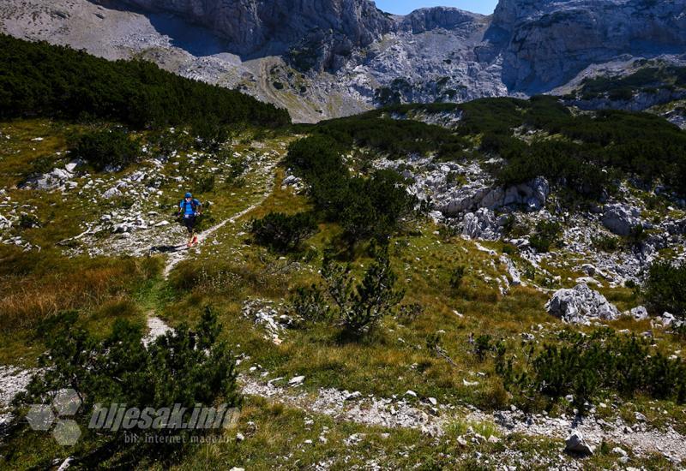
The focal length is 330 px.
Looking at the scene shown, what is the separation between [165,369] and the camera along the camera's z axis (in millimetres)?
5891

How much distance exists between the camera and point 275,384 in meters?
7.98

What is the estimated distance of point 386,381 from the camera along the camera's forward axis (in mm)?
8008

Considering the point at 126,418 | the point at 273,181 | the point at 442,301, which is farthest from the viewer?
the point at 273,181

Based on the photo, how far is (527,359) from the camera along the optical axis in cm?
1002

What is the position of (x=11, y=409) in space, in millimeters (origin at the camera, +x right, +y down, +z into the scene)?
(-6849, 3606, 6887)

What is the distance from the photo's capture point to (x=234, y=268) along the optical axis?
13.4 metres

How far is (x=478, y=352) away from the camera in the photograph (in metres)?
9.91

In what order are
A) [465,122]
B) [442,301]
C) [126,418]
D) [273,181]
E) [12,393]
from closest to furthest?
[126,418]
[12,393]
[442,301]
[273,181]
[465,122]

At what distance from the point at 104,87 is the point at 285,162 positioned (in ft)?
53.2

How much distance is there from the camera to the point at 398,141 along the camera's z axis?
4369 centimetres

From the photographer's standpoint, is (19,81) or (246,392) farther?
(19,81)

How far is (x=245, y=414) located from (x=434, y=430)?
375 cm

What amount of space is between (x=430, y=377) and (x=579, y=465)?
325 centimetres

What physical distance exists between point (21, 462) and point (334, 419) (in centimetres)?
543

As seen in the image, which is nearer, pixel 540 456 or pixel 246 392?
pixel 540 456

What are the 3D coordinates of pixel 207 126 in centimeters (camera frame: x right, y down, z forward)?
(-1152, -933, 2844)

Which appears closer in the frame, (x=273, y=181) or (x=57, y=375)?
(x=57, y=375)

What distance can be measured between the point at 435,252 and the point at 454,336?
325 inches

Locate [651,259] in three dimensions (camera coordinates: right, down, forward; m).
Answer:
(20.02, 1.53, 21.64)

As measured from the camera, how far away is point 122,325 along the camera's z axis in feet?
23.6

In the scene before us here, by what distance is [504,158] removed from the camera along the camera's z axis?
3491 cm

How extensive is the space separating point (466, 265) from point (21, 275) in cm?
1929
